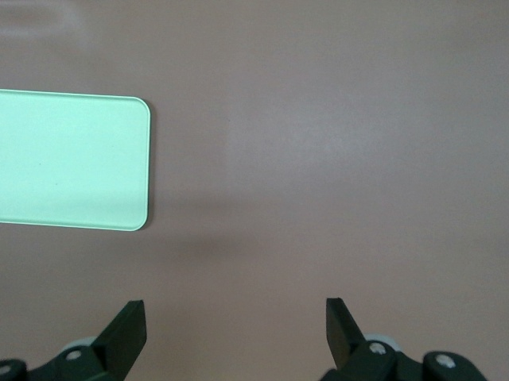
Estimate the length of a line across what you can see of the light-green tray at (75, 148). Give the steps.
True span ≈ 26.5 cm
Opposite edges: (69, 226), (77, 94)
Span in the image = √((77 - 69)² + (226 - 94)²) = 132 px
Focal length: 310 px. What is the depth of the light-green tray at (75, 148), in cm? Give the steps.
Distance = focal length × true span / span in the image = 310 × 26.5 / 132 = 62.2 cm
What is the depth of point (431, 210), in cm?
60.8
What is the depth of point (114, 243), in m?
0.629
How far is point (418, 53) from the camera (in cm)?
58.1
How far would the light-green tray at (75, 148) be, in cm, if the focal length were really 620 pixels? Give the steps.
Distance = focal length × true span / span in the image = 620 × 26.5 / 132 = 124.5 cm
